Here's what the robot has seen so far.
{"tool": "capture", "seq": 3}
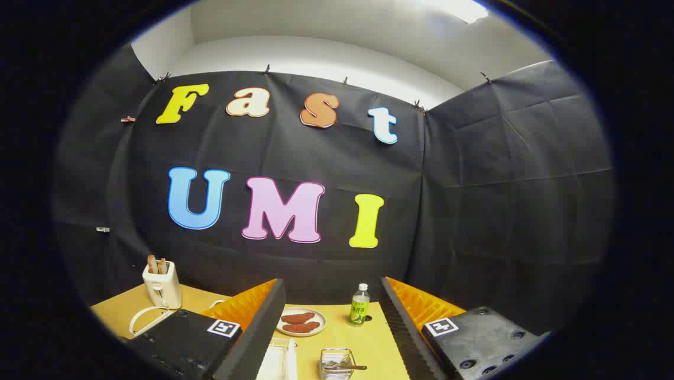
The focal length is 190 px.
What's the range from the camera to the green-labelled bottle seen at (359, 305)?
The distance from the camera to the green-labelled bottle seen at (359, 305) comes out to 525 mm.
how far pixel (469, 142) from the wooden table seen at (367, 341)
Measured in 3D, the distance from pixel (469, 142) to the wooden table seen at (367, 341) is 1104 mm.
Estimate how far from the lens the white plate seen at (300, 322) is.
The camera sees the white plate seen at (300, 322) at a depth of 521 mm.
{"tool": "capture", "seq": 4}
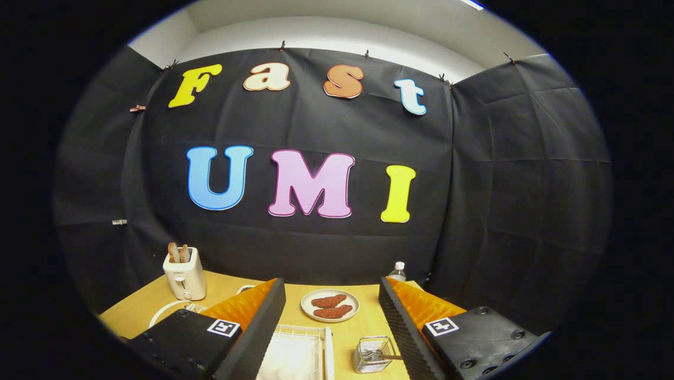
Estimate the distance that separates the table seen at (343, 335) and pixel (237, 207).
A straight line from the table seen at (343, 335) to pixel (237, 207) would be 661 mm long.
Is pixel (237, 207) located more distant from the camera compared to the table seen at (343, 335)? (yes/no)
yes
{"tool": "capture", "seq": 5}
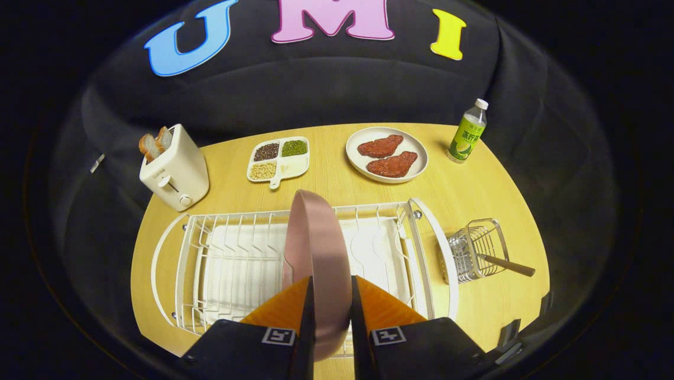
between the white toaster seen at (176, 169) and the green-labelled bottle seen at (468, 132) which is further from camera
Of the white toaster seen at (176, 169) and the green-labelled bottle seen at (468, 132), the one sitting further away is the green-labelled bottle.
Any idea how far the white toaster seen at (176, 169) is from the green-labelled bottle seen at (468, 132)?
The real-world distance between the white toaster seen at (176, 169) and the green-labelled bottle seen at (468, 132) is approximately 658 mm.
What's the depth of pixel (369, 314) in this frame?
Looking through the camera, pixel (369, 314) is about 81 mm away.
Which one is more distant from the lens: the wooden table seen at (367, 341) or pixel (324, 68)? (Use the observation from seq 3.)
Of the wooden table seen at (367, 341) and pixel (324, 68), the one sitting further away is pixel (324, 68).
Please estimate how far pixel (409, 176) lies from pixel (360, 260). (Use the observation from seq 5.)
In the real scene, pixel (409, 176) and pixel (360, 260) are separated by 223 mm, point to point.
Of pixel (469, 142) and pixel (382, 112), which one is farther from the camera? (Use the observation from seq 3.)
Comparing pixel (469, 142) and pixel (382, 112), the more distant object is pixel (382, 112).
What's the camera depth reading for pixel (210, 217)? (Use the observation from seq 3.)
The camera is separated from pixel (210, 217) by 693 mm.
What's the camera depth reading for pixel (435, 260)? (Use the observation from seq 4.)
The estimated depth of pixel (435, 260) from the camera is 954 mm.
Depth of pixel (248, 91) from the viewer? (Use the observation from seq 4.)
The depth of pixel (248, 91) is 717 mm.
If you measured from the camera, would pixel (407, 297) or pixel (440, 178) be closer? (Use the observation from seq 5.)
Of pixel (407, 297) and pixel (440, 178), the shallower in depth is pixel (407, 297).
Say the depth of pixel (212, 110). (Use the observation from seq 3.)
The depth of pixel (212, 110) is 754 mm.
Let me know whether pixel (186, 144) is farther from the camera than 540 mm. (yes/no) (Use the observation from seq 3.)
yes
